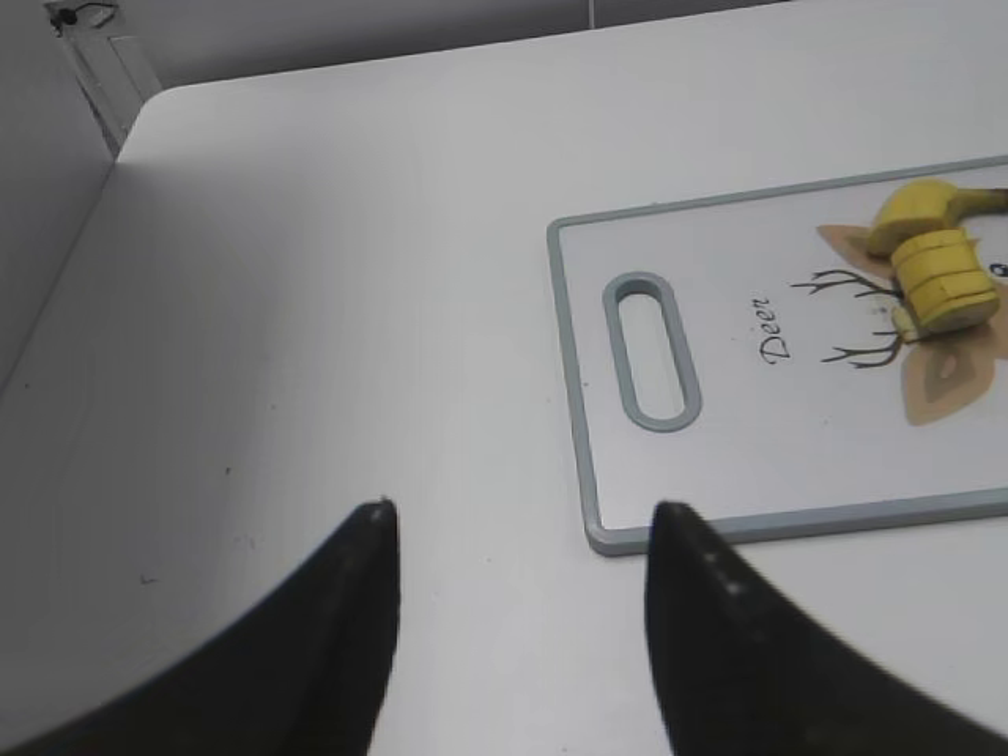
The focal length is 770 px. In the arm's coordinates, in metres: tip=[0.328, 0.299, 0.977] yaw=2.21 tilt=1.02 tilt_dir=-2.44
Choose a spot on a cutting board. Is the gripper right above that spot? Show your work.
Cutting board: at (761, 397)
Going straight down, the gripper lands: below the picture
Offset right in the picture ≈ 0.102 m
Offset up in the picture ≈ 0.173 m
Picture right, in the arm's axes = (cos(yaw), sin(yaw)) = (cos(2.21), sin(2.21)) = (-0.597, 0.803)
Picture up, in the arm's axes = (-sin(yaw), cos(yaw)) = (-0.803, -0.597)
Move = offset right * picture right + offset up * picture up = 0.102 * (-0.597, 0.803) + 0.173 * (-0.803, -0.597) = (-0.200, -0.021) m
Goal = tip + move = (0.328, 0.299) + (-0.200, -0.021) = (0.128, 0.278) m
Distance to move = sqrt((-0.200)^2 + (-0.021)^2) = 0.201 m
Lined up (within 0.02 m)? 0.201 >= 0.02, so no
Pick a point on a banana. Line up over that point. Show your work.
Banana: at (925, 205)
Going straight down, the gripper lands: below the picture
Offset right in the picture ≈ 0.200 m
Offset up in the picture ≈ 0.271 m
Picture right, in the arm's axes = (cos(yaw), sin(yaw)) = (cos(2.21), sin(2.21)) = (-0.597, 0.803)
Picture up, in the arm's axes = (-sin(yaw), cos(yaw)) = (-0.803, -0.597)
Move = offset right * picture right + offset up * picture up = 0.200 * (-0.597, 0.803) + 0.271 * (-0.803, -0.597) = (-0.337, -0.001) m
Goal = tip + move = (0.328, 0.299) + (-0.337, -0.001) = (-0.009, 0.298) m
Distance to move = sqrt((-0.337)^2 + (-0.001)^2) = 0.337 m
Already lined up (within 0.02 m)? 0.337 >= 0.02, so no
